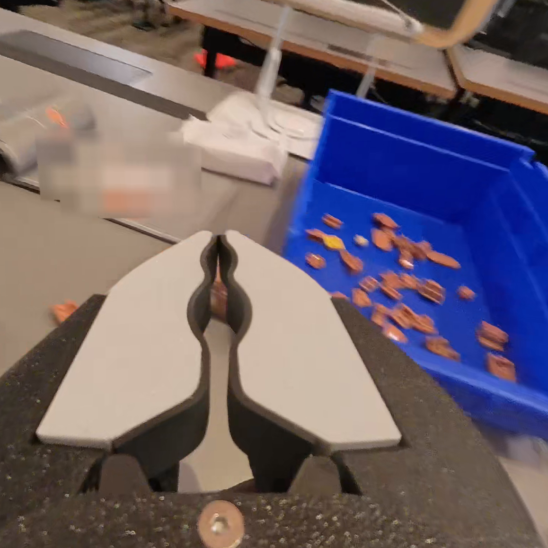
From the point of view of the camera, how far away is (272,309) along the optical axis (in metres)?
0.09

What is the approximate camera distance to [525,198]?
1.306ft

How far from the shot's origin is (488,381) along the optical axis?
0.817 feet

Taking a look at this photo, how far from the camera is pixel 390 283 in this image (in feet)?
1.19

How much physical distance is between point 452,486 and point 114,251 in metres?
0.29

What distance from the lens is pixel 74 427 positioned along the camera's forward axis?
2.41 inches

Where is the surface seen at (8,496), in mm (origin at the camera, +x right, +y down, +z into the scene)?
(-39, 33, 51)

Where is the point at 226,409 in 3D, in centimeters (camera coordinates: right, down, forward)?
(-3.3, 8.4, 23.8)

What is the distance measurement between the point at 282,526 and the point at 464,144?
0.46m

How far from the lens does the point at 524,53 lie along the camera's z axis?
2104 mm

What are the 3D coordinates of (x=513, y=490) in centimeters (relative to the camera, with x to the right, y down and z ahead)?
(3.5, 3.3, 6.5)

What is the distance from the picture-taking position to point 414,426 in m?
0.07

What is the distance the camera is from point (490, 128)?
1688 millimetres

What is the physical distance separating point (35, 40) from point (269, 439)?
2.567 ft

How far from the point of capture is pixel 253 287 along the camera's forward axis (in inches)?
3.93
